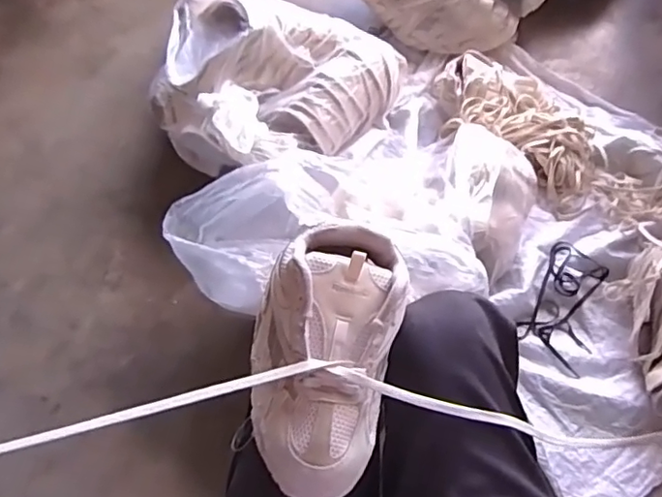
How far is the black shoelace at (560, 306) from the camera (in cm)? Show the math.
Edges: (591, 258), (549, 352)
Real size: about 18.8 cm
Size in the image = sqrt((591 - 549)^2 + (352 - 258)^2) = 103 px
Focal length: about 570 px
Distance = focal length * real size / size in the image = 570 * 18.8 / 103 = 104.0 cm
